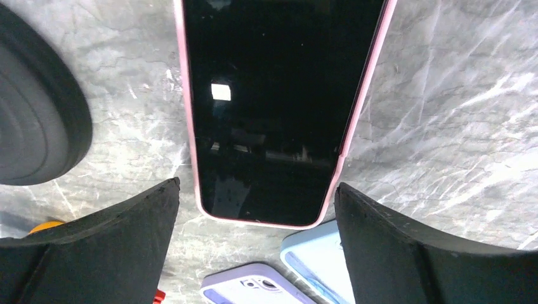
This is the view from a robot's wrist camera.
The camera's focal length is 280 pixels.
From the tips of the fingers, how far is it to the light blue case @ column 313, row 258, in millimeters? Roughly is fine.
about 96 mm
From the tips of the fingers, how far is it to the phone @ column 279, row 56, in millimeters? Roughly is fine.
about 71 mm
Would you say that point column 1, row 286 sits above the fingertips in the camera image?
no
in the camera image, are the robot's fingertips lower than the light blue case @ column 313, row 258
no
